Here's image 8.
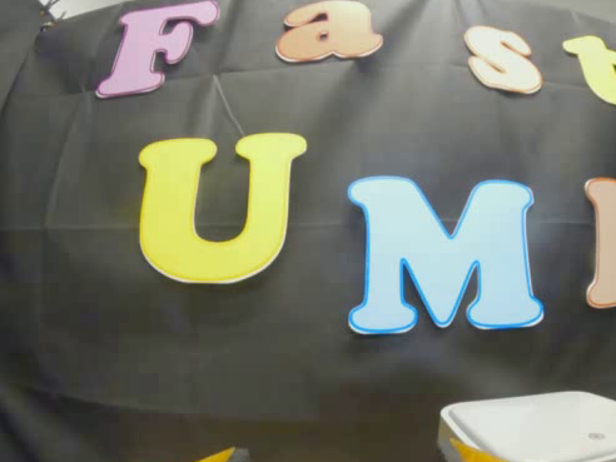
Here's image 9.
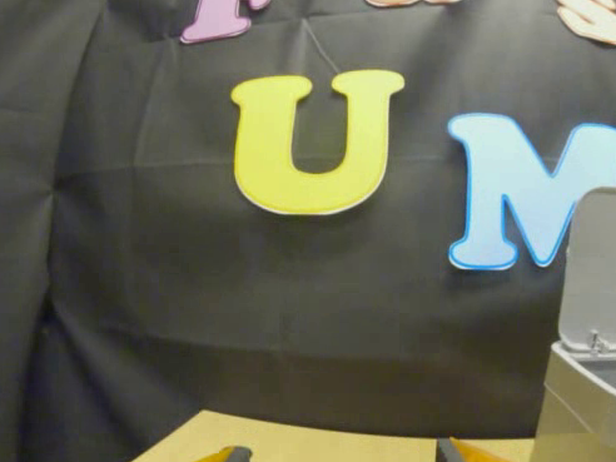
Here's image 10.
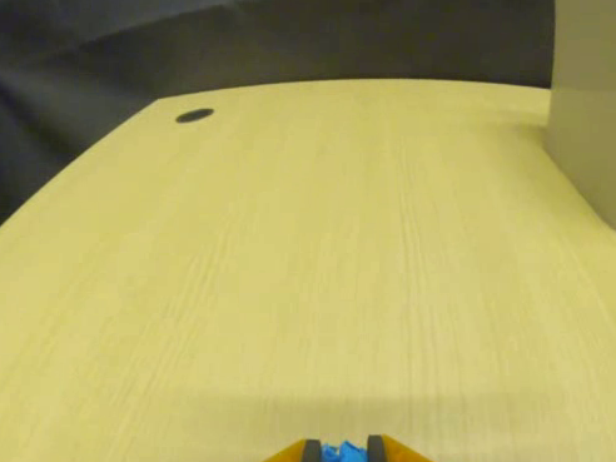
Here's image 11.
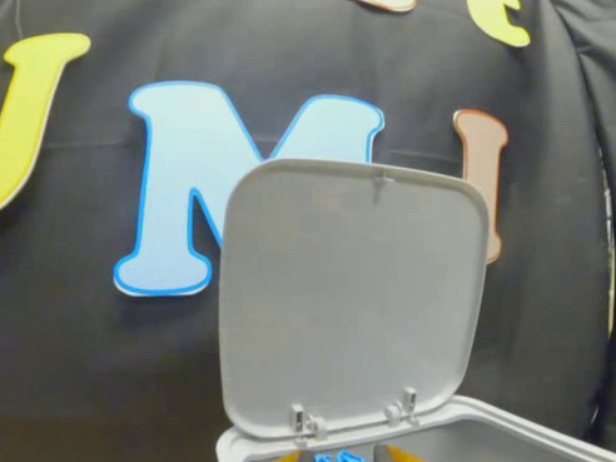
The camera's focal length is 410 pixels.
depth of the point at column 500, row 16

31.0 inches

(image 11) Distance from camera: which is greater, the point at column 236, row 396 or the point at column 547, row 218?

The point at column 547, row 218

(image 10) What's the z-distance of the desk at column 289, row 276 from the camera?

9.6 inches

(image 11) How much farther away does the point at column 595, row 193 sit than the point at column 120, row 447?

16.6 inches

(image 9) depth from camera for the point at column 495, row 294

26.6 inches

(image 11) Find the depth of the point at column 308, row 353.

10.3 inches

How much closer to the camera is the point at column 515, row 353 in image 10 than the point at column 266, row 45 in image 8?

27.4 inches

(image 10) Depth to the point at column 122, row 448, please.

6.0 inches

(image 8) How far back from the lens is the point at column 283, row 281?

29.7 inches

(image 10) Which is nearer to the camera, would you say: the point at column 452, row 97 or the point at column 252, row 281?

The point at column 252, row 281

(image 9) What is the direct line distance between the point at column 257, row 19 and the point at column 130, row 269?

28.8 inches

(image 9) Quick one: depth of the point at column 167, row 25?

35.5 inches

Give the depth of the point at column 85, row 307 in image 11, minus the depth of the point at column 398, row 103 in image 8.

-14.0 inches

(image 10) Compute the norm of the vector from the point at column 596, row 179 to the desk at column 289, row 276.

10.1 inches

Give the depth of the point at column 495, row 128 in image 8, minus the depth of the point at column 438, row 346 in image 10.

23.9 inches

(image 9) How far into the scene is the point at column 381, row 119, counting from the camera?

29.3 inches

